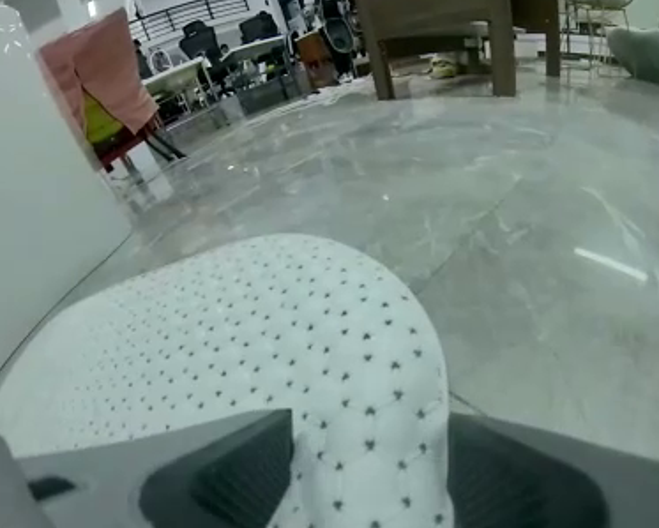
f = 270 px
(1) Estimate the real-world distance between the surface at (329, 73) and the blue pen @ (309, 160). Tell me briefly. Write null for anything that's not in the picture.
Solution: null
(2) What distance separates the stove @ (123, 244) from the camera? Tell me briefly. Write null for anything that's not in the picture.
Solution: null
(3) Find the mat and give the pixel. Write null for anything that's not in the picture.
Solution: (347, 507)
